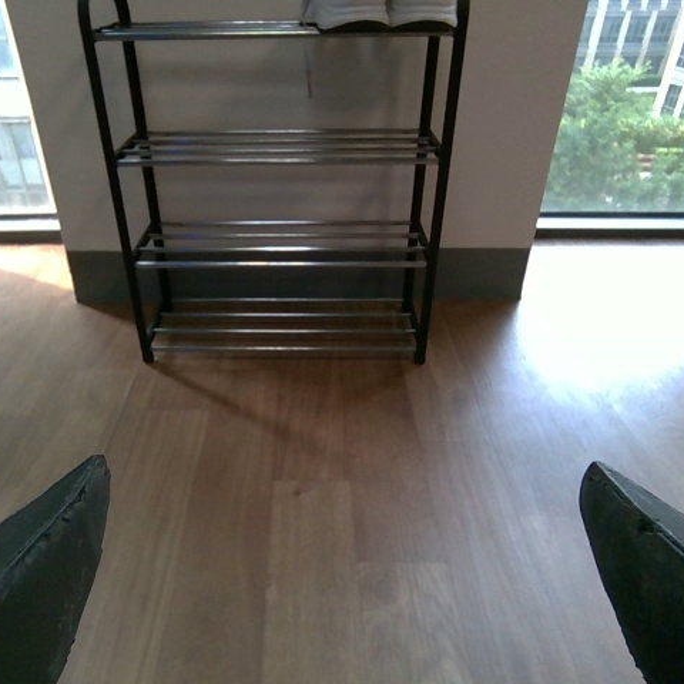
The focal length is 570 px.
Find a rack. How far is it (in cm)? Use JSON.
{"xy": [187, 324], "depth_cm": 115.3}
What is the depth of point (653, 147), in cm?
141.6
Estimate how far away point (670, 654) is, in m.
0.076
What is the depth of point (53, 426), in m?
0.877
